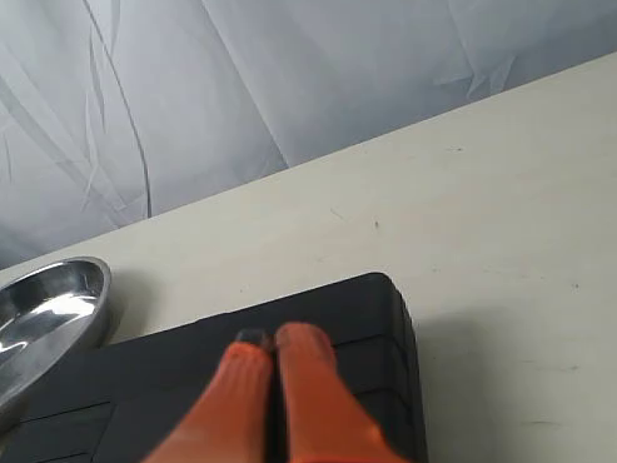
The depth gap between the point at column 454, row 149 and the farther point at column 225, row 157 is 7.6 inches.
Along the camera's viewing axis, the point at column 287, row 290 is 20.5 inches out.
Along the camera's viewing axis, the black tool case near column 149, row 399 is 15.2 inches out.
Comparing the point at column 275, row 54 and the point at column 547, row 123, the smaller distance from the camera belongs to the point at column 547, row 123.
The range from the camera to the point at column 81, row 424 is 15.5 inches.
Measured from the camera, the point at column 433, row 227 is 20.0 inches away.
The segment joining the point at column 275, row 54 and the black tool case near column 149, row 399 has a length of 17.3 inches.
